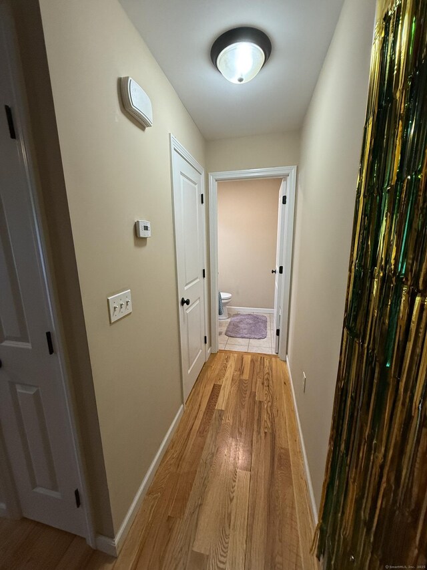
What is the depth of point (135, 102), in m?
1.04
